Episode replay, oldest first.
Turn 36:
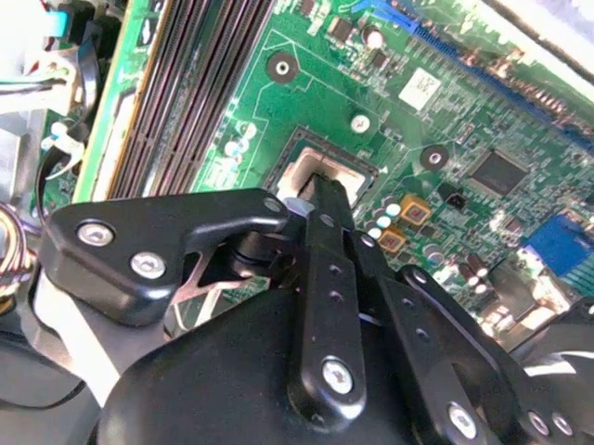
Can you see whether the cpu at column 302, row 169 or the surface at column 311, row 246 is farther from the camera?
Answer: the cpu at column 302, row 169
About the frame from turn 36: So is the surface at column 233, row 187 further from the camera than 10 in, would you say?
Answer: no
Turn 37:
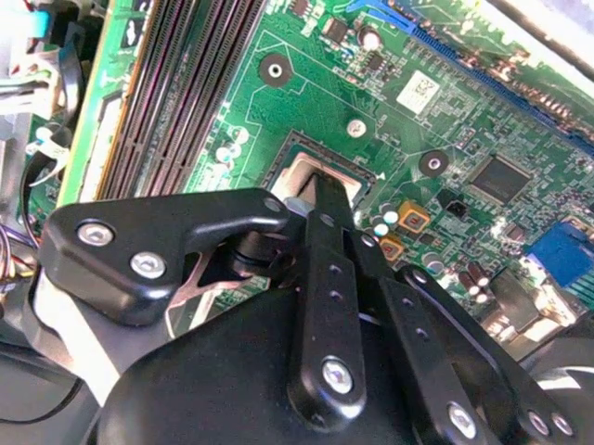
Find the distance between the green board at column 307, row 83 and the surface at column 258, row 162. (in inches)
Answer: 1.5 in
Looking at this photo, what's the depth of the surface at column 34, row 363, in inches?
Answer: 9.5 in
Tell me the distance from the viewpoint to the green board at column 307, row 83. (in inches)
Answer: 5.6 in
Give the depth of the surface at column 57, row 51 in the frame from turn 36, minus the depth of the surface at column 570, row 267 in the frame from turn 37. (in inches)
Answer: -1.0 in
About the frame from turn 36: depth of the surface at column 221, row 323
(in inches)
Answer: 2.8 in
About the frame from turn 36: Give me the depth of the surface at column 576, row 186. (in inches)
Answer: 6.5 in
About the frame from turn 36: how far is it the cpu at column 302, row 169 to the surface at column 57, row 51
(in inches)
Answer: 3.9 in
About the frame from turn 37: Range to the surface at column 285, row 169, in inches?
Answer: 6.1 in
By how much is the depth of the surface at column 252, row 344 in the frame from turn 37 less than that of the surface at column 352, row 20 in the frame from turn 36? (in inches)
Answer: 2.5 in
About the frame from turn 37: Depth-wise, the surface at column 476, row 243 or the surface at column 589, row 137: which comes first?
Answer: the surface at column 589, row 137
